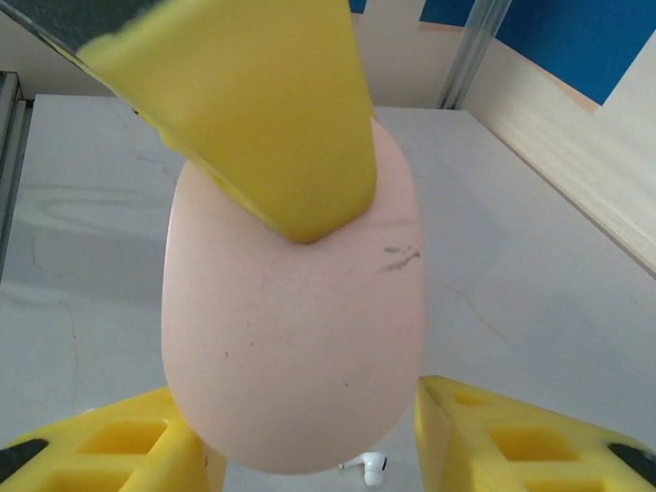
Determine the distance from the white earbud at (367,466) to the case at (293,328). A rough figure will do. ~265 millimeters
Depth reading at the white earbud at (367,466)? A rough figure will do. ~295 millimeters
Which one's nearer, the case at (293,328) or point (122,138)? the case at (293,328)
Is point (149,169) nearer the camera than point (124,297), or is it the reverse? point (124,297)
Which would the camera see as farther away: point (108,213) or point (136,368)? point (108,213)
Please report the distance between the lens and point (450,487). A rough figure will do. ~73 millimeters
the depth at point (517,59)? A rough figure will do. ~729 millimeters
